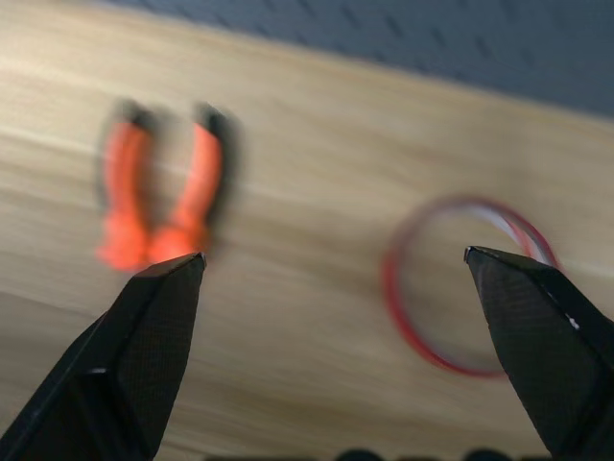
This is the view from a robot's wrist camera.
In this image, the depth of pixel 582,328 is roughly 6 centimetres.
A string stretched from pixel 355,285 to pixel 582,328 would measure 13 centimetres.
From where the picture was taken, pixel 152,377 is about 7 centimetres away.
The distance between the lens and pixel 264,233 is 20 centimetres.
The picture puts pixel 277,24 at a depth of 21 centimetres.
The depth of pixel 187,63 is 22 centimetres.
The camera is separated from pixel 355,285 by 19 centimetres.
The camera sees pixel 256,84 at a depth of 22 centimetres.
